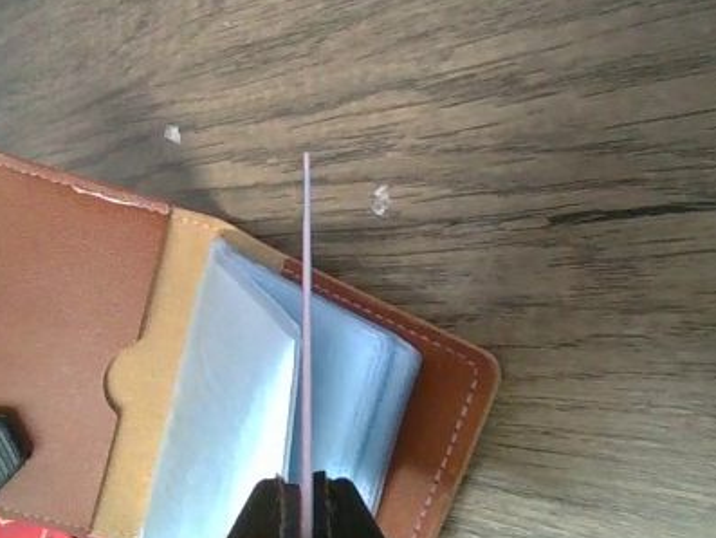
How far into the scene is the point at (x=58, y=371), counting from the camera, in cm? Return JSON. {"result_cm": 19.0}
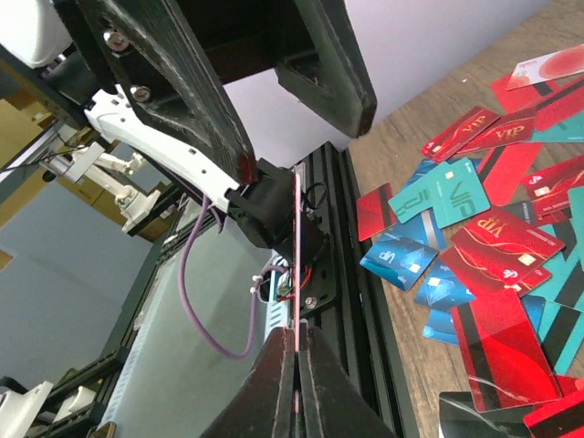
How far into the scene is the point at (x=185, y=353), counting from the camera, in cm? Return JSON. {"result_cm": 56.5}
